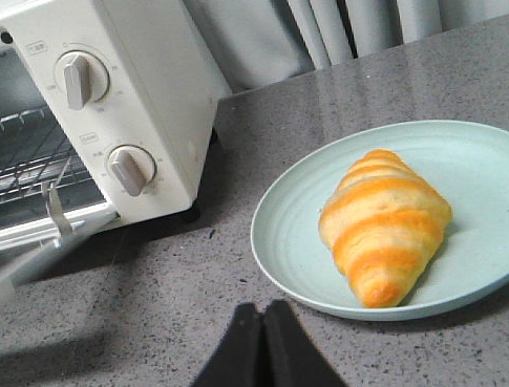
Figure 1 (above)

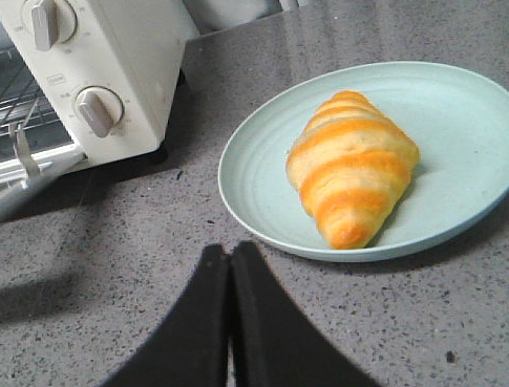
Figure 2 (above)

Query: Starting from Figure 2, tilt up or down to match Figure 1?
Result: up
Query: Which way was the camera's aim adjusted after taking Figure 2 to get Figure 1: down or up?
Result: up
